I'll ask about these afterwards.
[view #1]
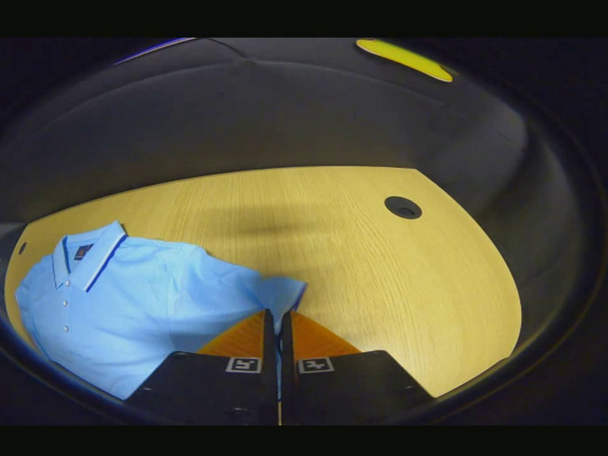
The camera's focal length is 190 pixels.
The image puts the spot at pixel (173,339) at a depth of eleven centimetres.
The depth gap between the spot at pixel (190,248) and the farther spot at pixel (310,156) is fifteen centimetres.
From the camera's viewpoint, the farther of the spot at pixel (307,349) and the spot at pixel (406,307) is the spot at pixel (406,307).
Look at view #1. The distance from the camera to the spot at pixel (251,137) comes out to twenty-seven centimetres.
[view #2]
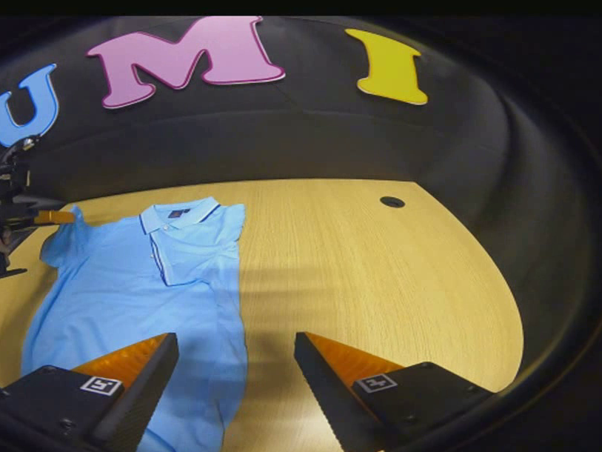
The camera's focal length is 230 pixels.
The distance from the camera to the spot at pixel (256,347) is twenty centimetres.
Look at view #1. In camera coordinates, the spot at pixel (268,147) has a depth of thirty centimetres.
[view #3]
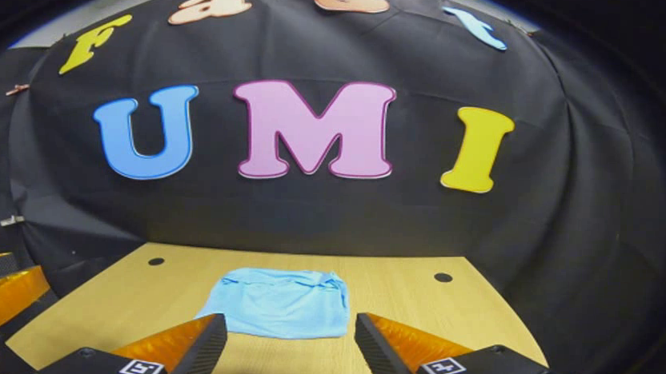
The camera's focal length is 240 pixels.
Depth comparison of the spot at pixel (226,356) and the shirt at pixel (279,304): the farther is the shirt at pixel (279,304).
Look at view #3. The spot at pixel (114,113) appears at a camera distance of forty-three centimetres.
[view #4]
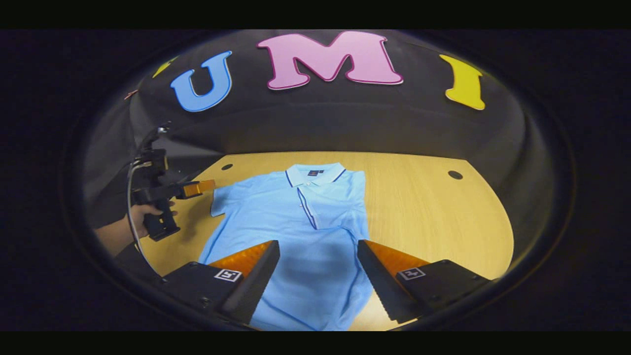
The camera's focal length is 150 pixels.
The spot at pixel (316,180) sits forty-four centimetres from the camera.
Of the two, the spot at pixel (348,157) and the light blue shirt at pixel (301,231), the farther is the spot at pixel (348,157).
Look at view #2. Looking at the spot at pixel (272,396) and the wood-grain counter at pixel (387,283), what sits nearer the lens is the spot at pixel (272,396).
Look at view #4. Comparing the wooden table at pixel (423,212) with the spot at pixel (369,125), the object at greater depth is the spot at pixel (369,125).
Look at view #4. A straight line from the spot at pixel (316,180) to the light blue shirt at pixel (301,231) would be nineteen centimetres long.
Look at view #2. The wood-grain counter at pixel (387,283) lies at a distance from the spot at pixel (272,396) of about twenty-three centimetres.
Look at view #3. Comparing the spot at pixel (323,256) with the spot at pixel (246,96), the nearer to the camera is the spot at pixel (246,96).
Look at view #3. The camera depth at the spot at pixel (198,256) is sixty-five centimetres.
